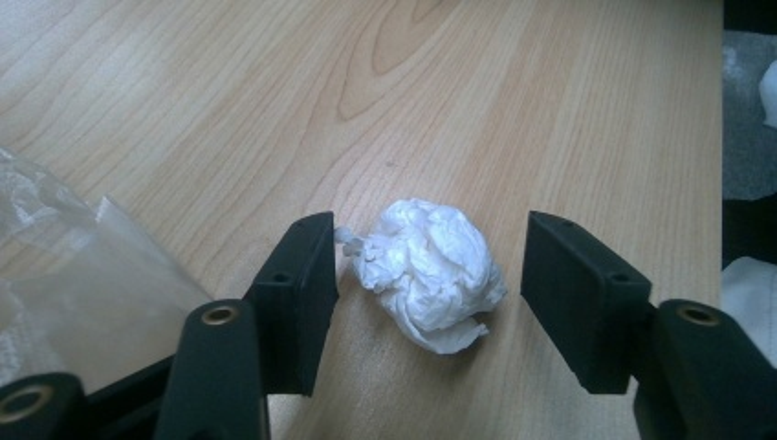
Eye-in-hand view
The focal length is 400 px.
Q: Quick one: is the crumpled white paper ball under 2 inches wide? Return a boolean.
A: true
Q: Guess how far the crumpled white paper ball is from the lens. I need it in inches. Round it. Digits only.
A: 4
